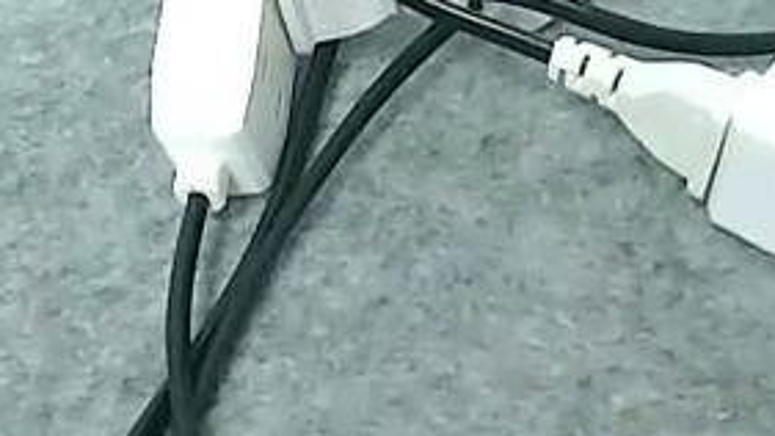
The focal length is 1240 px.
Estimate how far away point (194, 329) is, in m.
0.242
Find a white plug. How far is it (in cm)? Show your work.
Pixel: (222, 53)
Endpoints: (155, 58), (293, 69)
Apparent size = √((293 − 155)² + (69 − 58)²) = 138 px
True size ≈ 2.9 cm
Distance from the camera = focal length × true size / apparent size = 1240 × 2.9 / 138 = 26.1 cm
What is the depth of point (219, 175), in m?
0.244
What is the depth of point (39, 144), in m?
0.273
